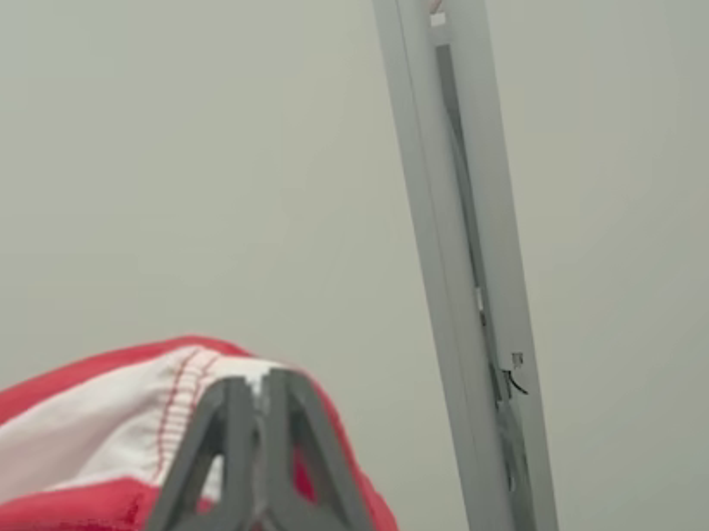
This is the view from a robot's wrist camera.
Can you estimate how far the spot at pixel x=596, y=97 is from the spot at pixel x=114, y=21 (cm)? Round it. -> 39 centimetres
So how far away from us is the spot at pixel x=702, y=426 in this picture (cm)? Round it. -> 61 centimetres
What's the depth to the spot at pixel x=114, y=21 (cm)? Round it. -> 71 centimetres
Is the spot at pixel x=596, y=97 at less than 90 centimetres from the camera? Reply YES or NO. -> YES
Give me the depth of the spot at pixel x=447, y=211. (Unit: cm) Round it. -> 64 centimetres
